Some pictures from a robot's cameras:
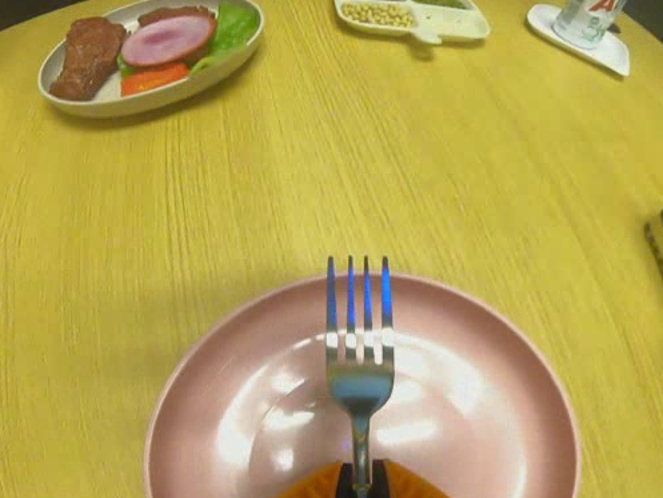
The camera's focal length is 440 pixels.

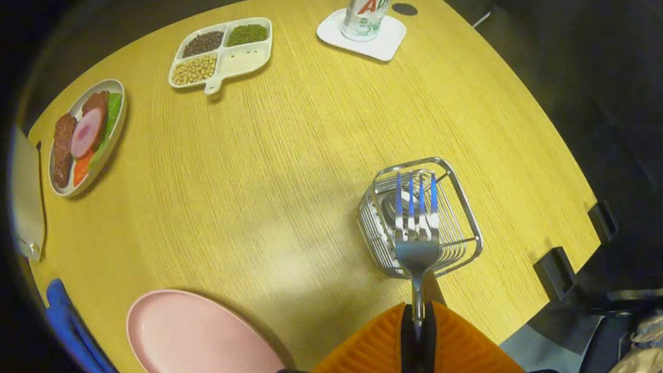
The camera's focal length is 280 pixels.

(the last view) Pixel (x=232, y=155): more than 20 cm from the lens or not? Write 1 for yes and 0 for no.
1
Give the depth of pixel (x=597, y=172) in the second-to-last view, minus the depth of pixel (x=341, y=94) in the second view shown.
-7.2 cm.
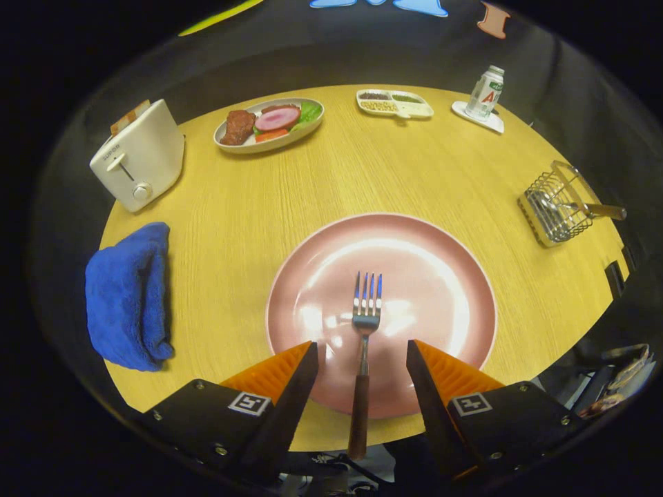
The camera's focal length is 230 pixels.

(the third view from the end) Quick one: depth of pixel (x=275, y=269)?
23.3 cm.
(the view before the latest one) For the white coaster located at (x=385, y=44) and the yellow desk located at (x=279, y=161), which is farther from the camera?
The white coaster.
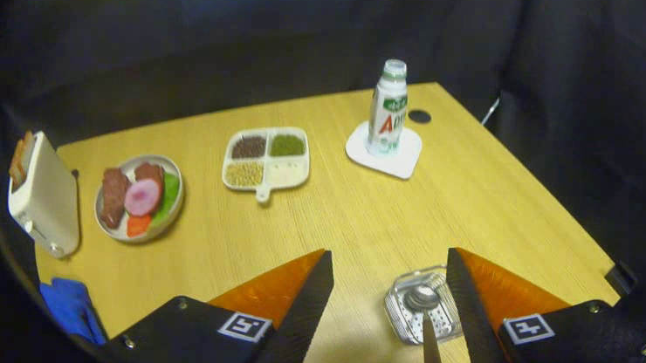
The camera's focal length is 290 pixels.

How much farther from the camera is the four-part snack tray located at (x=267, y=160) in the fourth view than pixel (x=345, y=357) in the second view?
41.6 cm.
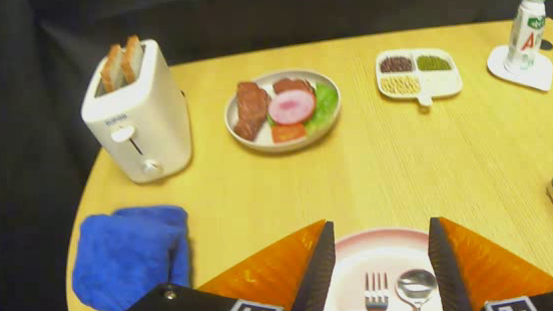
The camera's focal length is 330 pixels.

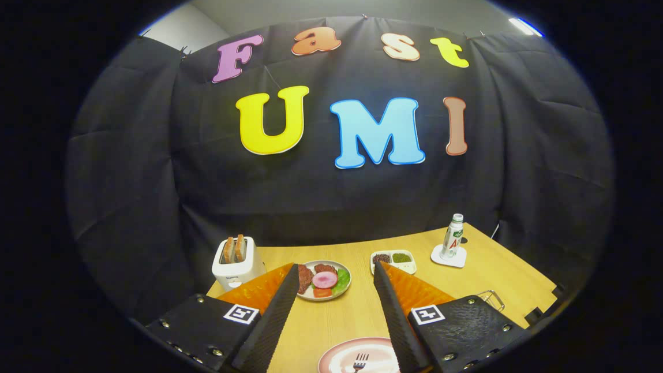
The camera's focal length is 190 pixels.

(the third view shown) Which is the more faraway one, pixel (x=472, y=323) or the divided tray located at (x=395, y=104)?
The divided tray located at (x=395, y=104).
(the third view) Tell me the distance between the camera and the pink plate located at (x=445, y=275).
19.3 cm.
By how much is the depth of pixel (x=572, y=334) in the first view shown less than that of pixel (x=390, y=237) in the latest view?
55.1 cm.
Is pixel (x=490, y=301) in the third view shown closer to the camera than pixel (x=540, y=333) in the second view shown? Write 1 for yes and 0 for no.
1
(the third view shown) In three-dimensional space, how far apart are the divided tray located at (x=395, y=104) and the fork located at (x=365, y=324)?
47.1 cm.
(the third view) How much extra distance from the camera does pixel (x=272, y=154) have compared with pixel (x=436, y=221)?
6.9 cm.
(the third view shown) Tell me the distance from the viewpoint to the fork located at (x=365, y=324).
17.7 cm.
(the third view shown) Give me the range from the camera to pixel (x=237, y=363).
17.2 cm.
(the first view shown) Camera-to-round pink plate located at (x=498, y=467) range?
17.5 cm.
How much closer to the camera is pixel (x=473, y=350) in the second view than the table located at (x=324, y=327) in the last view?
24.3 cm.
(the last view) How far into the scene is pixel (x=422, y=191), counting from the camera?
74.1 cm.
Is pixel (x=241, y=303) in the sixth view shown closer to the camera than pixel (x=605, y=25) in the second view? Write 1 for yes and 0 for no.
1
